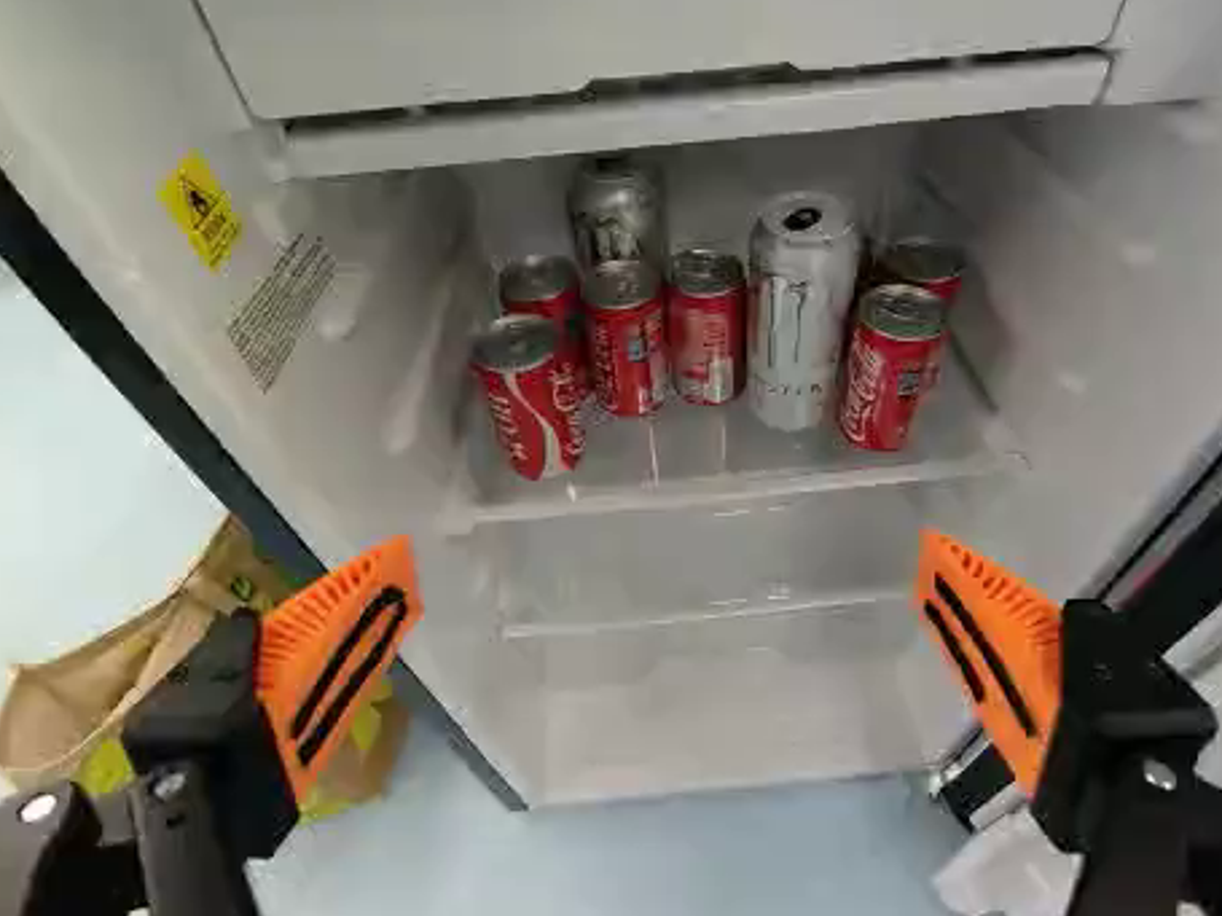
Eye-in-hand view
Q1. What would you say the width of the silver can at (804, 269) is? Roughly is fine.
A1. ~0.06 metres

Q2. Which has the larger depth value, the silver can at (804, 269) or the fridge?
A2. the silver can

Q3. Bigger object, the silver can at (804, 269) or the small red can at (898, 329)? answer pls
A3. the silver can

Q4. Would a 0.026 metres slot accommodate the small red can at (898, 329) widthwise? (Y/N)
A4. N

